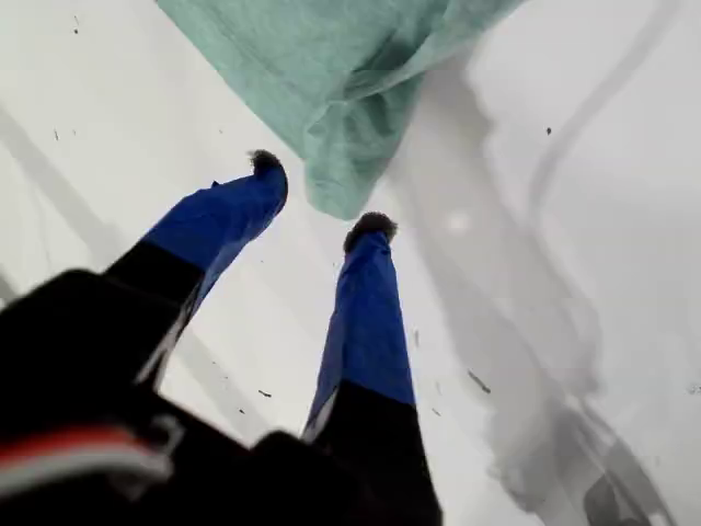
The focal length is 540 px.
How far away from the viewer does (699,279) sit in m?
0.22

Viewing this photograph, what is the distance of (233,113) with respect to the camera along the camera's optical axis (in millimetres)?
298

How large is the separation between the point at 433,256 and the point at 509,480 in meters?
0.13

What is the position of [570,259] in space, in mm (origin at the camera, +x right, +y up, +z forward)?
(101, 2, 244)

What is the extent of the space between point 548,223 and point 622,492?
0.14 m

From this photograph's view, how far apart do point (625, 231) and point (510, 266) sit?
0.167 feet

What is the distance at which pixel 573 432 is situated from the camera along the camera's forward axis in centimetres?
27.3

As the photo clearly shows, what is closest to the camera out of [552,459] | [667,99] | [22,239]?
[667,99]

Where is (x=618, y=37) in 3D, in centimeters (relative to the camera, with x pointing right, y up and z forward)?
(10.4, 8.7, 20.8)

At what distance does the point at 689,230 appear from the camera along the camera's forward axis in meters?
0.22

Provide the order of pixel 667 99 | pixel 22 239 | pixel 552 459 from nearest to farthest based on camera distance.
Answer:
pixel 667 99 → pixel 552 459 → pixel 22 239

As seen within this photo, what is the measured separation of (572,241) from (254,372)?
22.1 centimetres

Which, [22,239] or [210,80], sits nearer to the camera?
[210,80]

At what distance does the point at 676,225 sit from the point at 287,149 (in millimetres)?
185

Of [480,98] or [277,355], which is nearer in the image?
[480,98]

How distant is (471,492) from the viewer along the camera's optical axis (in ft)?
1.03

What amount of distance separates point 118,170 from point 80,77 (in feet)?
0.20

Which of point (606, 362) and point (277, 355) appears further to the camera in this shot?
point (277, 355)

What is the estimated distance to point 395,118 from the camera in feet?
0.82

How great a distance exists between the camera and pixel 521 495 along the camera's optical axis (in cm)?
29.9

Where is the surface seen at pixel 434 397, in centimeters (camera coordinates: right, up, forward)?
(4.9, -7.6, 30.3)

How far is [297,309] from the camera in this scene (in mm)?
328

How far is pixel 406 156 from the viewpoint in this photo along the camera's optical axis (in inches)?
10.32
